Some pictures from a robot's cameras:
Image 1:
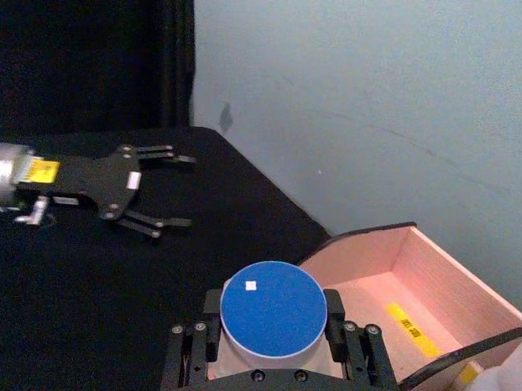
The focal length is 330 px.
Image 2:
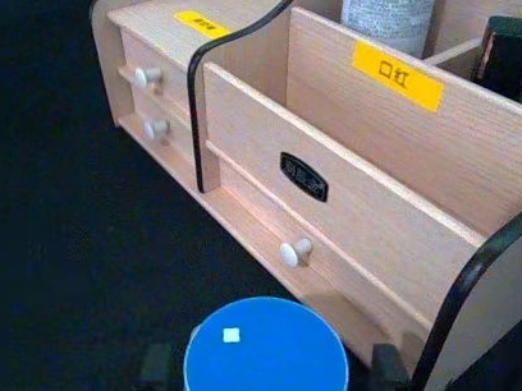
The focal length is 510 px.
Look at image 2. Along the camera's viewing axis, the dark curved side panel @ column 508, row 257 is 15.5cm out.
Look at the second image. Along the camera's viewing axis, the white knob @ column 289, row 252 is 24.3cm out.
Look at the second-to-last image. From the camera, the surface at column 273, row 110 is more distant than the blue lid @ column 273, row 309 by 45.3cm.
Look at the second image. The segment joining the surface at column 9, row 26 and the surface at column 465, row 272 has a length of 52.6cm.
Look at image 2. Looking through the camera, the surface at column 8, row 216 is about 30.0cm away.
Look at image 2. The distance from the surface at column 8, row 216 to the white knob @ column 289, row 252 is 17.7cm.
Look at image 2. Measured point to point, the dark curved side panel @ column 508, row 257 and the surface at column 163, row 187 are 21.8cm apart.
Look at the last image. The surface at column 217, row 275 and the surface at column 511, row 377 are 14.5cm apart.
